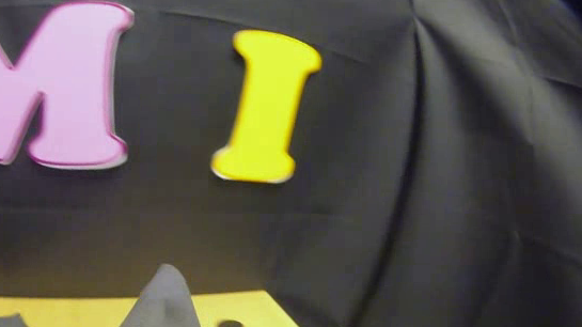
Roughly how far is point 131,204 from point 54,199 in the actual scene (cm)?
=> Roughly 13.5 centimeters
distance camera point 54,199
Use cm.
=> Roughly 45.9 centimeters
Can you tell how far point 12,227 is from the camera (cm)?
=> Roughly 42.8 centimeters
